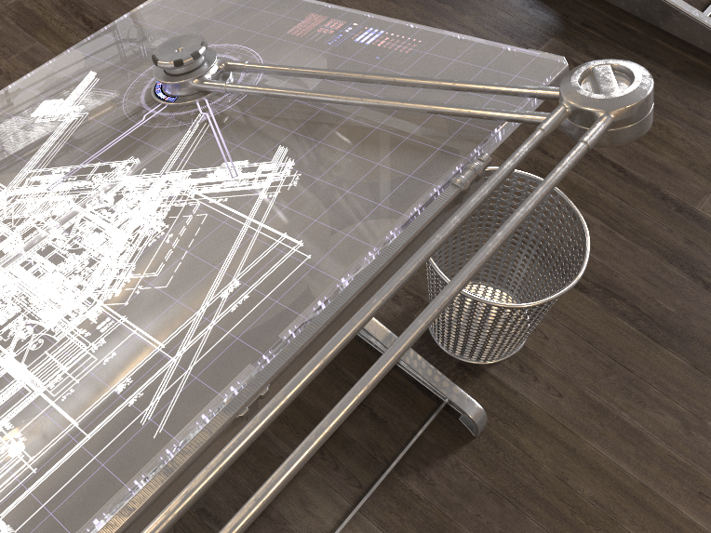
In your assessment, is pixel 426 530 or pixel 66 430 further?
pixel 426 530

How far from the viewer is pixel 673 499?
5.83 ft

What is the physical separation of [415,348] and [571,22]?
131 centimetres

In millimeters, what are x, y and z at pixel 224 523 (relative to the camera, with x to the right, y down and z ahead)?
(-265, 520, 1729)

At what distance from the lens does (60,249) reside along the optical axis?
114 cm

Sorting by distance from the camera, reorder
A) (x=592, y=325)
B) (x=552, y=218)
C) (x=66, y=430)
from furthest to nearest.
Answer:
(x=552, y=218)
(x=592, y=325)
(x=66, y=430)

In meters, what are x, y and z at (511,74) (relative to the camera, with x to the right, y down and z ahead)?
(0.23, -0.29, 1.20)

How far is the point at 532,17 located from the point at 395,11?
0.45 m

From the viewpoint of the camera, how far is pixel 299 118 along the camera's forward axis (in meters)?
1.24

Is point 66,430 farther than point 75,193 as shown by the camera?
No

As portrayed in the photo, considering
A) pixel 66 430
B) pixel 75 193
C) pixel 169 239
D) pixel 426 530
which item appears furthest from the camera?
pixel 426 530

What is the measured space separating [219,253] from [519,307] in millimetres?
729

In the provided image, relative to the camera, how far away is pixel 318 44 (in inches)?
54.9

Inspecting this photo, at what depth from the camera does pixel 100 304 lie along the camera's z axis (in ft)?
3.42

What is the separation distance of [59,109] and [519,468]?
1.18 m

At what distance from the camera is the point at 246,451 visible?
1.81m

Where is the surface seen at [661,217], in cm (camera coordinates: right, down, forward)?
(82, -13, 219)

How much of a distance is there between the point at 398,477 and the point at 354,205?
89 centimetres

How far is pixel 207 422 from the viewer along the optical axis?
2.91ft

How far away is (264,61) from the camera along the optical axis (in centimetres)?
139

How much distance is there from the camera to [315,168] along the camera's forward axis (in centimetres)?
114

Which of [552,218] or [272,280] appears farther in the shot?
[552,218]

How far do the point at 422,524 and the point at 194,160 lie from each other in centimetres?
93
